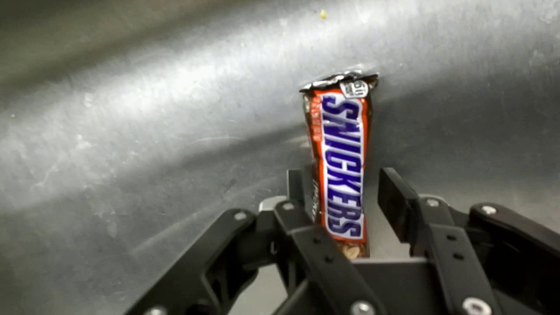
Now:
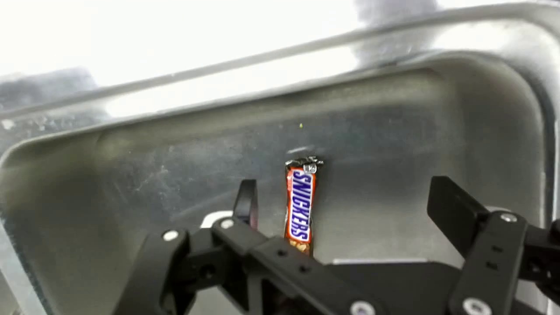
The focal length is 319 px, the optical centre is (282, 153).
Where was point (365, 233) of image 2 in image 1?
hidden
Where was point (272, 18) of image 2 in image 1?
out of view
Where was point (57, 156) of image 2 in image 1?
out of view
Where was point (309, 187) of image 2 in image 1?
[356, 129]
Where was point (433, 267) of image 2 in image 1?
on the gripper
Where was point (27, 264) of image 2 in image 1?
out of view
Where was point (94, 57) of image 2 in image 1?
out of view
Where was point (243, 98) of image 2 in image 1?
out of view
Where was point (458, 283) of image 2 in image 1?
on the gripper
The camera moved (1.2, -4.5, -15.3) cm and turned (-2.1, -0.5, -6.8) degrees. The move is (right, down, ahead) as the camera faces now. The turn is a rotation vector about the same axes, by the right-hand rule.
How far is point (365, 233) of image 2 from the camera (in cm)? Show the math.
Same point in image 1: hidden, so can't triangulate
Depth by eye ≈ 33.4 cm
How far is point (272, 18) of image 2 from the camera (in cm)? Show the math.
Same point in image 1: out of view, so can't triangulate
Depth by eye ≈ 16.2 cm
